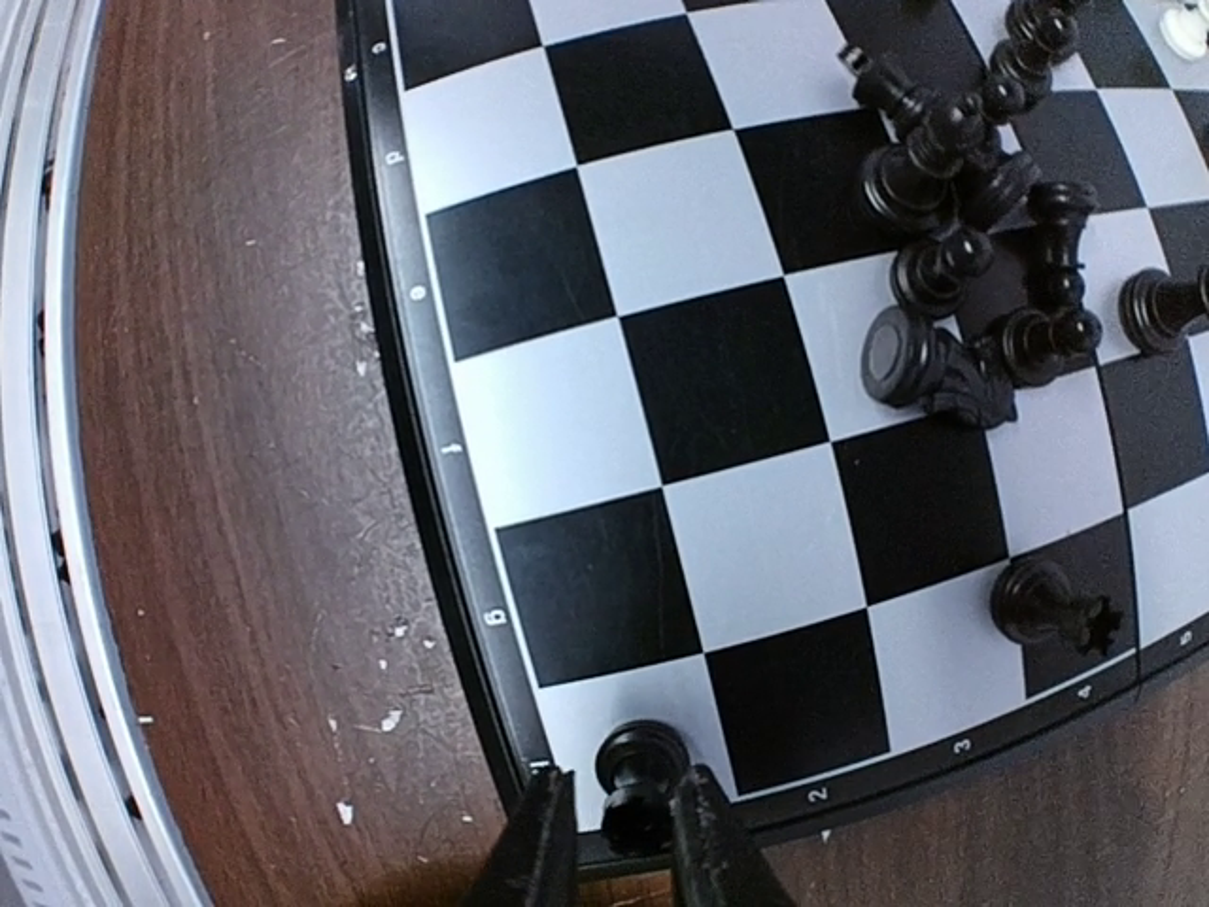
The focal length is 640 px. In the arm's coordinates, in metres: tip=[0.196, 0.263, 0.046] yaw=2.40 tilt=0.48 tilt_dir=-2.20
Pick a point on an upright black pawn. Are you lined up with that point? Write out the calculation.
Upright black pawn: at (641, 754)
Spot straight below the gripper: (624, 791)
Error right in the picture ≈ 0.002 m
Error up in the picture ≈ 0.002 m
Picture right, in the arm's axes = (cos(yaw), sin(yaw)) = (cos(2.40), sin(2.40)) = (-0.737, 0.675)
Picture up, in the arm's axes = (-sin(yaw), cos(yaw)) = (-0.675, -0.737)
Move = error right * picture right + error up * picture up = 0.002 * (-0.737, 0.675) + 0.002 * (-0.675, -0.737) = (-0.003, 0.000) m
Target = tip + move = (0.196, 0.263) + (-0.003, 0.000) = (0.193, 0.263) m
Distance to move = sqrt((-0.003)^2 + 0.000^2) = 0.003 m
Lined up (within 0.02 m)? 0.003 < 0.02, so yes
